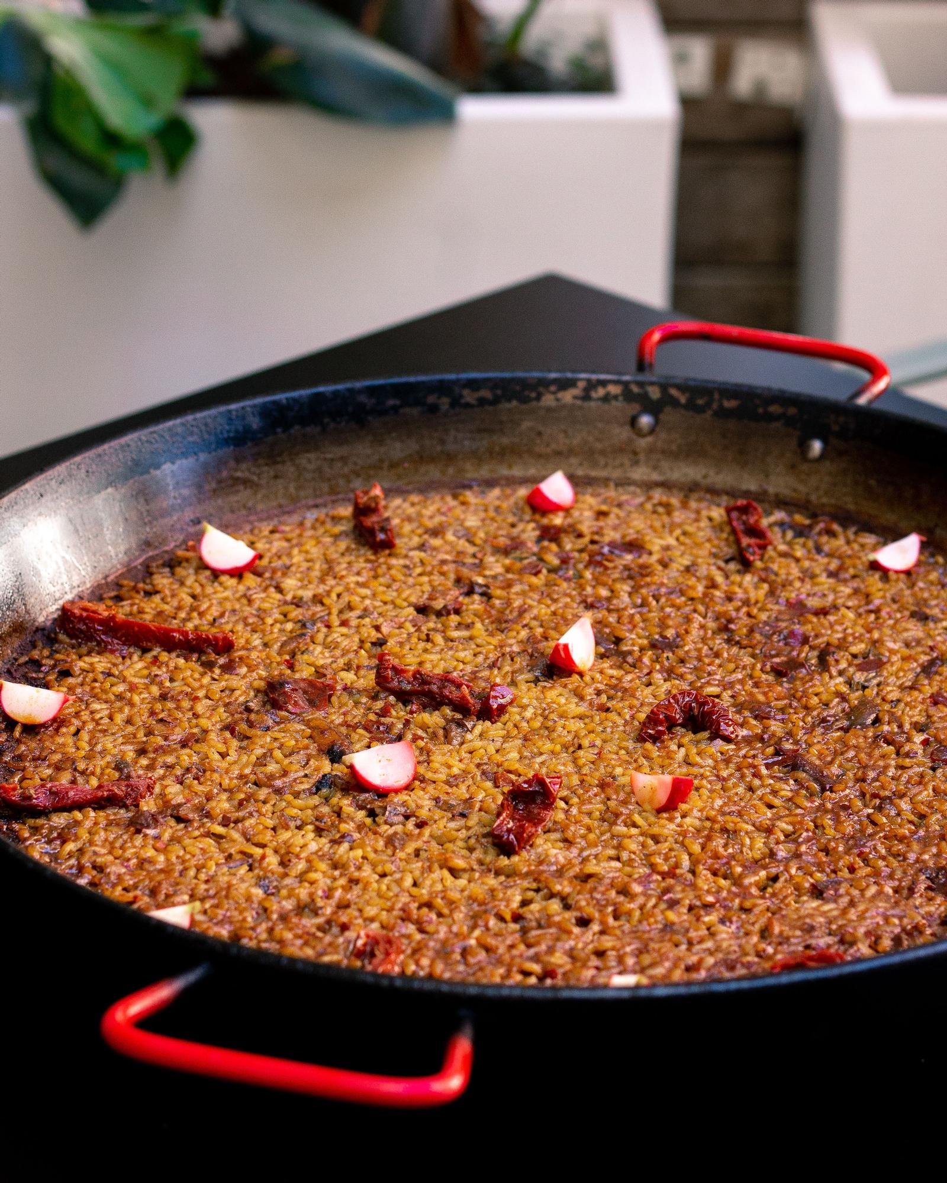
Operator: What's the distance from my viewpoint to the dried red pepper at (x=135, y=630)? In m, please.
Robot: It's about 0.942 meters away.
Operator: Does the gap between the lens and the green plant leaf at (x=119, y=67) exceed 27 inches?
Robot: yes
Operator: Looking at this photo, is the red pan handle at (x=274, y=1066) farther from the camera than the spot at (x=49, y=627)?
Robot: no
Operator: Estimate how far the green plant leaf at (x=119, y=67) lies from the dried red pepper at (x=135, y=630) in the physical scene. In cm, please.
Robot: About 85.2 centimeters apart.
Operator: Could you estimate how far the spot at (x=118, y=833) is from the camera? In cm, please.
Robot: The camera is 83.6 centimeters from the spot at (x=118, y=833).
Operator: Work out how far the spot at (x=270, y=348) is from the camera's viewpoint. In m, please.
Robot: Depth: 1.834 meters.
